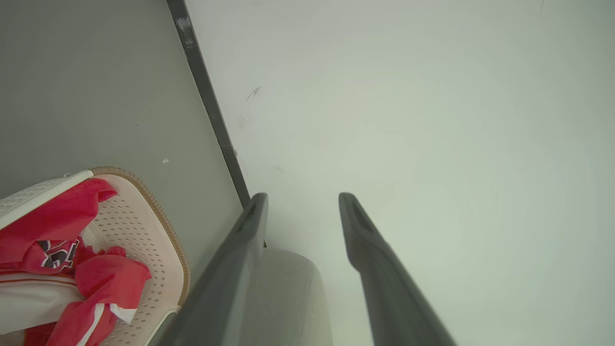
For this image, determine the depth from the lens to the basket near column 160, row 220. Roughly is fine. ~367 millimeters
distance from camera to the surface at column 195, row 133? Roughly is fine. ~681 millimeters
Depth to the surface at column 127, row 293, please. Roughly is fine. ~341 millimeters
